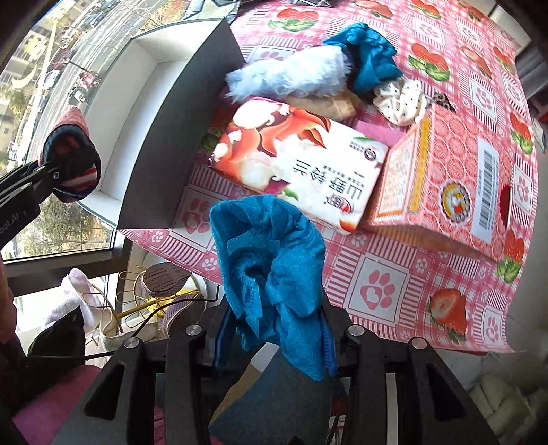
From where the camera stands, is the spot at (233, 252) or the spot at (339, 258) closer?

the spot at (233, 252)

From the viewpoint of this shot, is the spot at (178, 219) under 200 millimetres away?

no

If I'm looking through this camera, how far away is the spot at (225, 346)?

76 millimetres

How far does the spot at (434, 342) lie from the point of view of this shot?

169 millimetres

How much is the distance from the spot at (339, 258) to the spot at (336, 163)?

113 millimetres

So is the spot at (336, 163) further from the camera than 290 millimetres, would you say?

no

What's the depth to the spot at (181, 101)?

190 millimetres

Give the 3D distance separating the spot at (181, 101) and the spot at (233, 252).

196 millimetres

